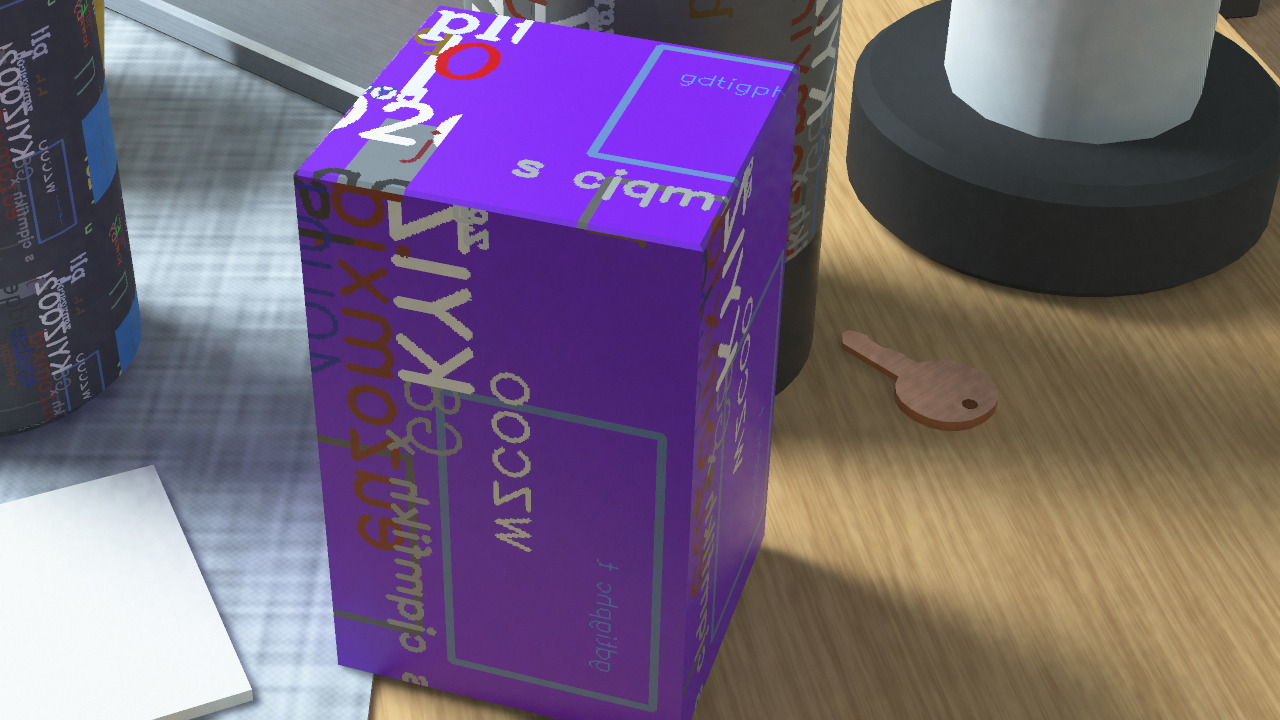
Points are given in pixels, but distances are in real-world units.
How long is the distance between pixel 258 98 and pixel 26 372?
0.171 metres

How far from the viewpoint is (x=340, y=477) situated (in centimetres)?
40.2

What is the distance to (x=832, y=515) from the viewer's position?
480 millimetres

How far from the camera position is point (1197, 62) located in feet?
1.806

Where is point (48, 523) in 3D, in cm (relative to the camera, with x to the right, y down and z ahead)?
(-13.3, 3.7, 46.5)

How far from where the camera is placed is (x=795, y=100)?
0.401 m

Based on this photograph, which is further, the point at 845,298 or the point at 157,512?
the point at 845,298

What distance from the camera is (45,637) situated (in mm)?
436

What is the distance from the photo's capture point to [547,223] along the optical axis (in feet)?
1.156

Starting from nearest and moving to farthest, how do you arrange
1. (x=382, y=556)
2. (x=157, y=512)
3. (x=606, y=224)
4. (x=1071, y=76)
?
(x=606, y=224), (x=382, y=556), (x=157, y=512), (x=1071, y=76)

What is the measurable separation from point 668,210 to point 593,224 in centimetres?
1.4

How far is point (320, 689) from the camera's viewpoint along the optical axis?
430 mm

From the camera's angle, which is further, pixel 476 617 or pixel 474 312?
pixel 476 617

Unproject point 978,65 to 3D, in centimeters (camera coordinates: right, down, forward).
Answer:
(9.1, -7.9, 55.7)

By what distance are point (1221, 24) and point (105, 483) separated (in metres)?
0.402

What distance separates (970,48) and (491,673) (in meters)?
0.234

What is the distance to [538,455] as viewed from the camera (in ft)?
1.258

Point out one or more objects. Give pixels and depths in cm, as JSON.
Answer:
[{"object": "box", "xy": [547, 359], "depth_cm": 36.9}]
